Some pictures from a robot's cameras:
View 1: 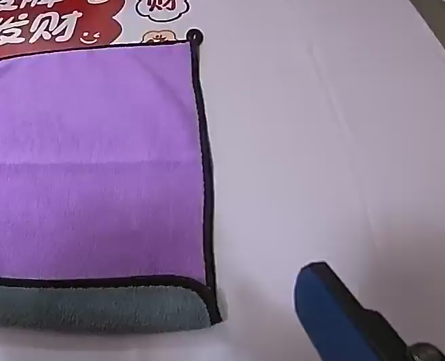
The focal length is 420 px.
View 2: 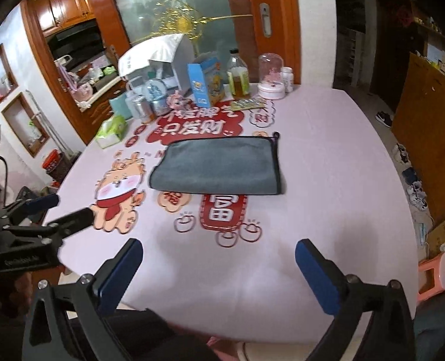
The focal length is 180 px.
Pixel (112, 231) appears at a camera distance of 14.6 in.
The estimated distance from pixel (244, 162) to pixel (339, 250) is 11.0 in.
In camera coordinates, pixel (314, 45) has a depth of 21.0 in.
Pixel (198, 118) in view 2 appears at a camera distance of 23.8 in.
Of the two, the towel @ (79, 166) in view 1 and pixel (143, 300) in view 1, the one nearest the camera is pixel (143, 300) in view 1.
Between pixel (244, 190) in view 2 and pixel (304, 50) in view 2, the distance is 26.6 in.
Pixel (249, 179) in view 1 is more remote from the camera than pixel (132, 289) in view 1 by 3.3 in.
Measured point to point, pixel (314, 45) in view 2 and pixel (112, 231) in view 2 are 38.1 in apart.
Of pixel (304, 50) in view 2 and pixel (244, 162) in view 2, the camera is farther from pixel (304, 50) in view 2.
